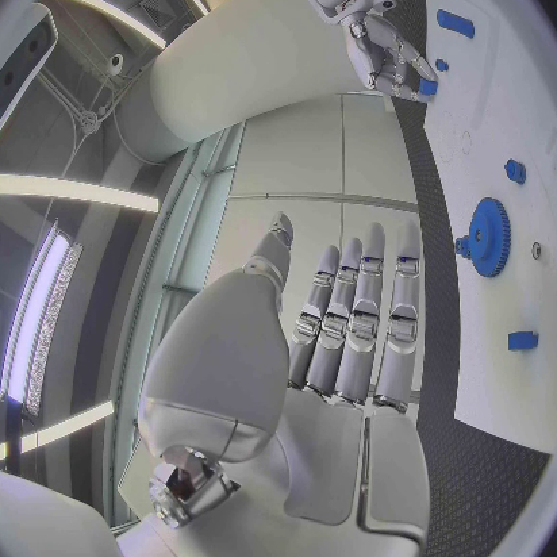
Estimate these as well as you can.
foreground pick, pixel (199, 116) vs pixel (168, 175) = Pixel (199, 116).
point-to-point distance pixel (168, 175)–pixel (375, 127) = 2.0 m.
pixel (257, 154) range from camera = 1.4 m.
